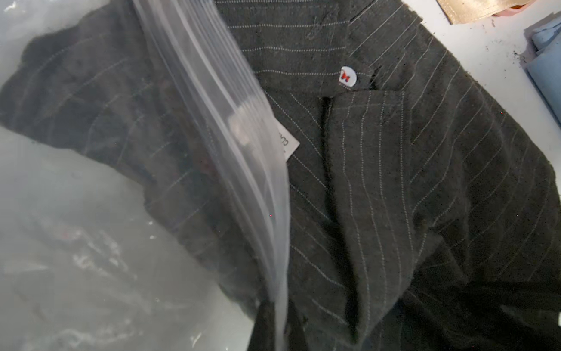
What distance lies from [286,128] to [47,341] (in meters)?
0.122

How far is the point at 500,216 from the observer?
177mm

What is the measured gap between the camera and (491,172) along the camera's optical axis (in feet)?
0.597

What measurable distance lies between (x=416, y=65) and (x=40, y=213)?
0.206m

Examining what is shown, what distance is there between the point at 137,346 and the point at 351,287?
8.9cm

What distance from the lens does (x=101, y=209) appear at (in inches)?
4.51

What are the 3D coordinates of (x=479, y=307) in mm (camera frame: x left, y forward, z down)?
(-103, 158, 63)

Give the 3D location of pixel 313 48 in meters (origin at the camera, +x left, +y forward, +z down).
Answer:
(-0.018, 0.153, -0.065)

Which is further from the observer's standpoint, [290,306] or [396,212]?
[396,212]

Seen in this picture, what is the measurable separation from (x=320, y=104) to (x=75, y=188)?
11.7 centimetres

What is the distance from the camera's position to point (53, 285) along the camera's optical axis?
0.109m

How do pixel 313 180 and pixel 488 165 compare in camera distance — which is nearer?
pixel 313 180

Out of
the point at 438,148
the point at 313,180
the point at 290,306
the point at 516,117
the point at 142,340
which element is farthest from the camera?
the point at 516,117

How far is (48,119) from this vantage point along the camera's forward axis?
0.106 m

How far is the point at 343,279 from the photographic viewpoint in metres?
0.132

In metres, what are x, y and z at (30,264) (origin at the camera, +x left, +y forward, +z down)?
(0.092, 0.107, 0.030)

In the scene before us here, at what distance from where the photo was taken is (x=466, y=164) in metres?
0.180

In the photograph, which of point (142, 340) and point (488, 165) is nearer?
point (142, 340)

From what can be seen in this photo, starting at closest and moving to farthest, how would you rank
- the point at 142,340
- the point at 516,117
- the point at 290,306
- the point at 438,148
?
the point at 290,306 < the point at 142,340 < the point at 438,148 < the point at 516,117

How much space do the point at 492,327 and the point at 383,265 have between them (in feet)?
0.227

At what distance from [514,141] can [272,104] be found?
0.573 ft

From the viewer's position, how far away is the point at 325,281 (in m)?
0.130

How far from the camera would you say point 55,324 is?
0.354ft
